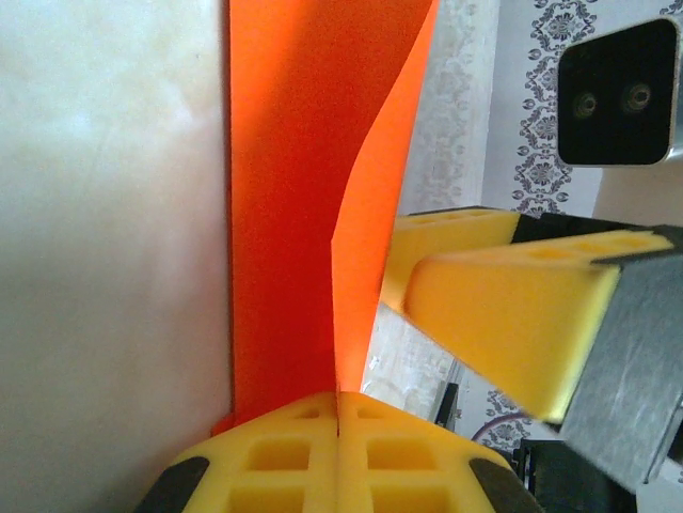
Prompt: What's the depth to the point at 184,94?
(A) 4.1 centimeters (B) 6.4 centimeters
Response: B

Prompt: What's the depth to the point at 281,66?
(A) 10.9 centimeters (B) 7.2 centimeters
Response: B

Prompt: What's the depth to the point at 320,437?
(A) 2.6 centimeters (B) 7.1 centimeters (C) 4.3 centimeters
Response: B

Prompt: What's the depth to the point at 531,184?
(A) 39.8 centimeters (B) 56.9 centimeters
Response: B

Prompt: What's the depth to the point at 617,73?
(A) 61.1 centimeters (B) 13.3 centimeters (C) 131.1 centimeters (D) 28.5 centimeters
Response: B

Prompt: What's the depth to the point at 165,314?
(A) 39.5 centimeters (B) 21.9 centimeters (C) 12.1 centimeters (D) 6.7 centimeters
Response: D

